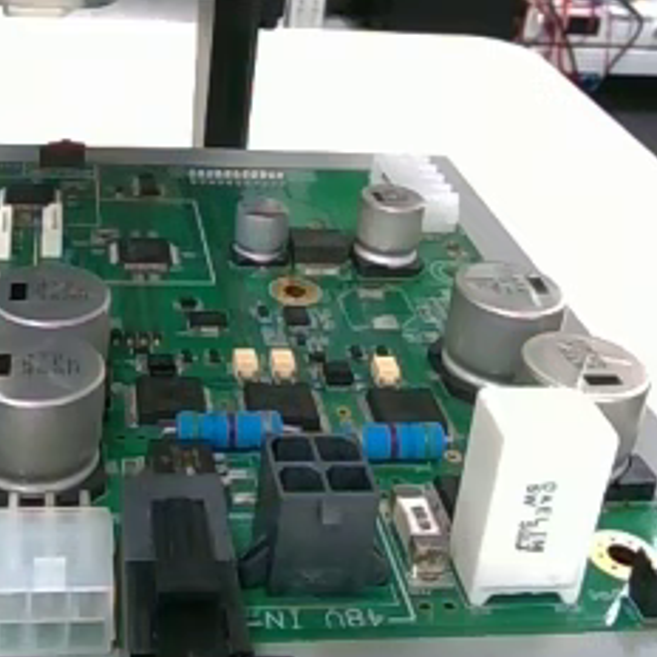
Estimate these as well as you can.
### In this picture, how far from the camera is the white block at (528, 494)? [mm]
128

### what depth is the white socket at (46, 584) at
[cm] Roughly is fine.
13

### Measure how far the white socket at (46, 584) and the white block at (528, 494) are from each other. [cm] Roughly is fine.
6

